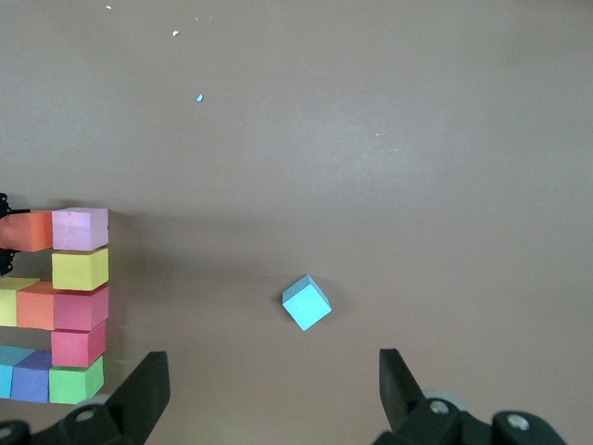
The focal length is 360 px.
**Would taping a card over the right half of the image leave the yellow block at (x=79, y=271) mostly uncovered?**
Yes

**Counting pixel columns from the left edge, does the yellow block at (x=79, y=271) come after the middle column?**
No

**Suppose this picture is shown in a mirrored, selfie-style preview. Does the pink block at (x=79, y=310) appear on the left or right side of the light blue block at (x=306, y=301)?**
Right

**If the arm swaps the places of the pink block at (x=79, y=310) and the light blue block at (x=306, y=301), which way does the light blue block at (x=306, y=301) travel in the image, left or right?**
Left

